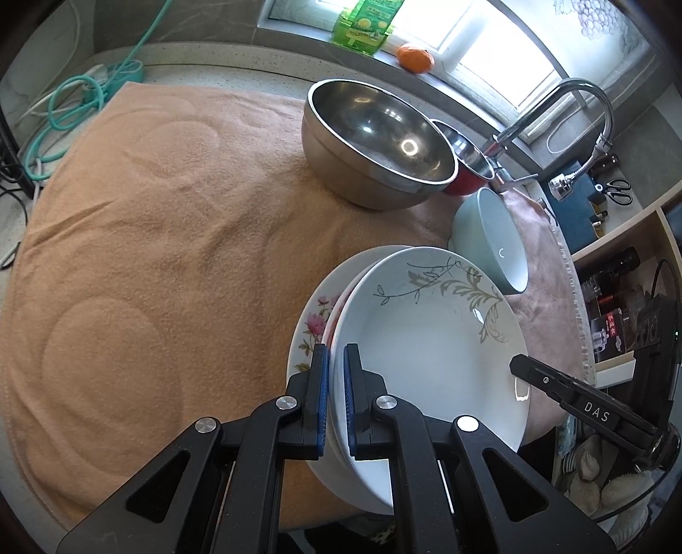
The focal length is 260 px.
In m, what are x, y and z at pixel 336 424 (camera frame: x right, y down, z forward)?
(0.000, 0.061, 0.103)

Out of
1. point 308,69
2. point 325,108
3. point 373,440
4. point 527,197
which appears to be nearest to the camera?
point 373,440

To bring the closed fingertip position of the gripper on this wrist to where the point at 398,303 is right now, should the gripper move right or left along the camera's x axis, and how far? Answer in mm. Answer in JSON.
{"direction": "right", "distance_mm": 43}

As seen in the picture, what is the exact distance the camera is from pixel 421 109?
424 millimetres

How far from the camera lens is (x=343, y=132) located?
0.696 feet

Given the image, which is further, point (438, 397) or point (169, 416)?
point (438, 397)

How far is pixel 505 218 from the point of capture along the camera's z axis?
0.25 metres

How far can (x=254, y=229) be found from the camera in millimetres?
185

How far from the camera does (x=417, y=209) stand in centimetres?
25.8

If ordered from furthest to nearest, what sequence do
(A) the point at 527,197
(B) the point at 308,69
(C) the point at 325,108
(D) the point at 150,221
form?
(A) the point at 527,197, (B) the point at 308,69, (C) the point at 325,108, (D) the point at 150,221

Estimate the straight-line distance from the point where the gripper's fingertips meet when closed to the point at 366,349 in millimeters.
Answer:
37

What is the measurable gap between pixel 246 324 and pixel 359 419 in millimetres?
110

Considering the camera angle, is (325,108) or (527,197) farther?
(527,197)

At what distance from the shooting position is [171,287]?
0.485 feet

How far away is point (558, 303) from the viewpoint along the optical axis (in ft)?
1.15

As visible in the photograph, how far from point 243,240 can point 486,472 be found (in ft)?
0.61

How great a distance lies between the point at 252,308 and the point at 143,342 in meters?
0.08

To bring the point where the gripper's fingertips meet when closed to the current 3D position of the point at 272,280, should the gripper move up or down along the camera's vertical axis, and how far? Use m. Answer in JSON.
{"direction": "up", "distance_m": 0.037}

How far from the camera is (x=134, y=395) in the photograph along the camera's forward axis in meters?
0.11

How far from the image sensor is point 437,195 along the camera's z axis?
0.29 m

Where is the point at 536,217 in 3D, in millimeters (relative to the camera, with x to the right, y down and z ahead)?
(431, -142, 431)

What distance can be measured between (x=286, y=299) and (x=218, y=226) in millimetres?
72

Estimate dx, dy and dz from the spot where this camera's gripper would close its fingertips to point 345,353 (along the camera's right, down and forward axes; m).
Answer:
(0.004, -0.004, -0.017)

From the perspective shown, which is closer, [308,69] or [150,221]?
[150,221]

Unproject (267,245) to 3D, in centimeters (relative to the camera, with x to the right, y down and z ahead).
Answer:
(-5.1, -2.8, 18.6)

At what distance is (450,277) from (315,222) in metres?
0.11

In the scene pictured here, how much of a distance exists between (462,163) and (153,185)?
0.983 ft
